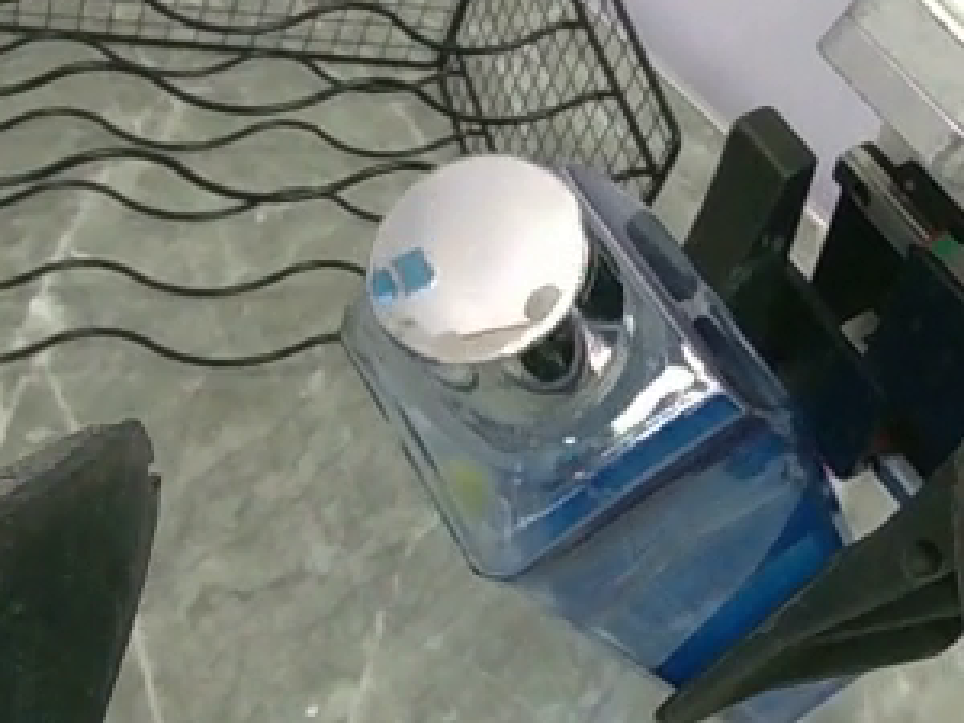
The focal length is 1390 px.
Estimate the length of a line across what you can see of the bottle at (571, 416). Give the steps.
Real span ≈ 6.0 cm
Opposite edges: (441, 514), (720, 307)
Span in pixels = sqrt((720 - 441)^2 + (514 - 307)^2) = 347 px
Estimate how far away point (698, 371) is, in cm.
22.8
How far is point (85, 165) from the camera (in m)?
0.567
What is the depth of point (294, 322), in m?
0.559
